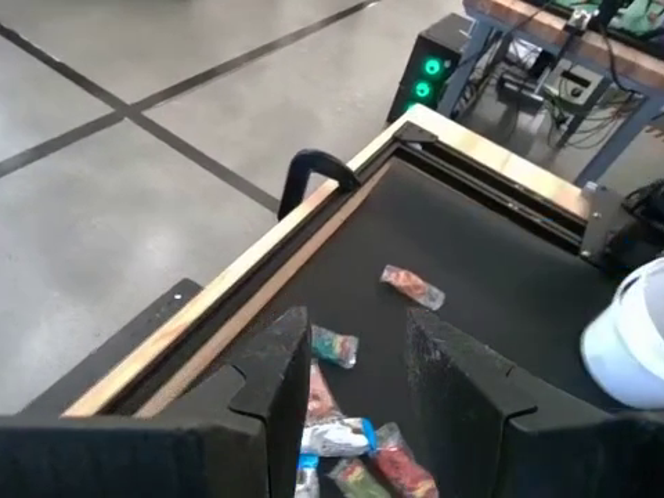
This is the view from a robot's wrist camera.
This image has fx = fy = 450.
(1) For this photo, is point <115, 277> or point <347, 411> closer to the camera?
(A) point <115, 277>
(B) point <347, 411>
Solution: B
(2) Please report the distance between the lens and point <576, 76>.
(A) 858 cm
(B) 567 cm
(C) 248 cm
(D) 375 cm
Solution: C
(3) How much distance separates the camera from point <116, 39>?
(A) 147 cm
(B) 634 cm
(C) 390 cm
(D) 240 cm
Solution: D
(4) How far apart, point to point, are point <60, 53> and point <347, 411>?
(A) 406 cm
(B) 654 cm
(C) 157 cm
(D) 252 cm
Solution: D
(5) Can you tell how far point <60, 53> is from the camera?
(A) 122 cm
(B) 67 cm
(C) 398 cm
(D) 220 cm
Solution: D
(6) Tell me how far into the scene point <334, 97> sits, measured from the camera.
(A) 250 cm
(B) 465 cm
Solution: A
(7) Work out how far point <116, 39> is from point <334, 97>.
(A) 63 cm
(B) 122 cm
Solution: B
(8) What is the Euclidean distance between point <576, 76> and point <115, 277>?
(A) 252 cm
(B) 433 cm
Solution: A
